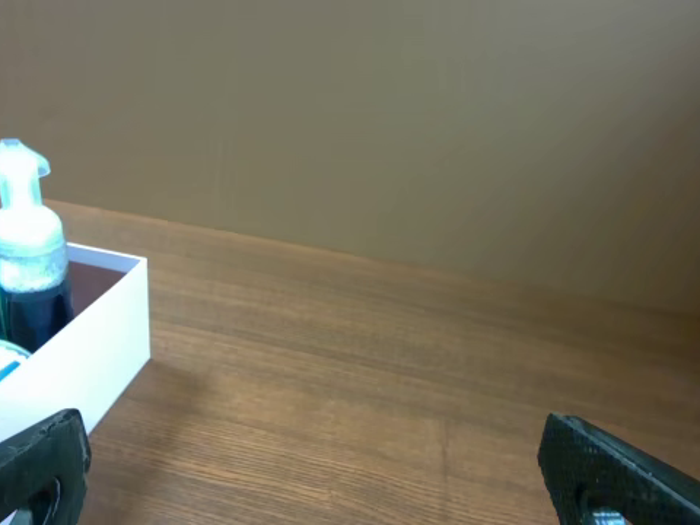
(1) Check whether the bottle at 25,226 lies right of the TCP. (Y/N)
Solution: N.
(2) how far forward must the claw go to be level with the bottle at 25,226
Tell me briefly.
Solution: 0.205 metres more.
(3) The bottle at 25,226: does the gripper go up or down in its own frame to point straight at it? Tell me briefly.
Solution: The gripper should go down.
